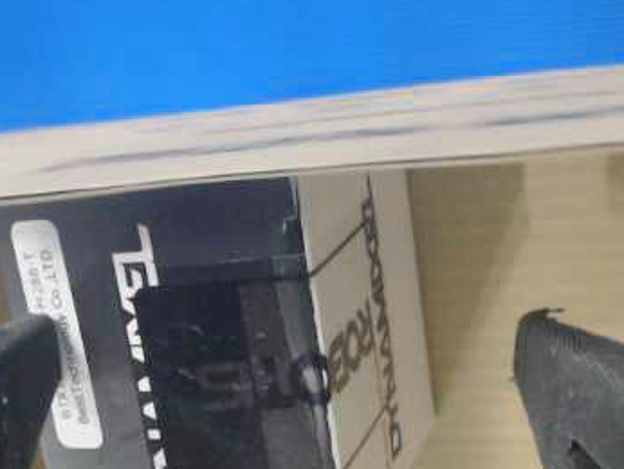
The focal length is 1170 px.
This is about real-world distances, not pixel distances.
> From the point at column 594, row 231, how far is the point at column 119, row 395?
approximately 8.1cm
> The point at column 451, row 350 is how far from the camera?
approximately 20.2cm
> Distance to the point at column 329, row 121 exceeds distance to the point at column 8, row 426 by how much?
approximately 3.1cm
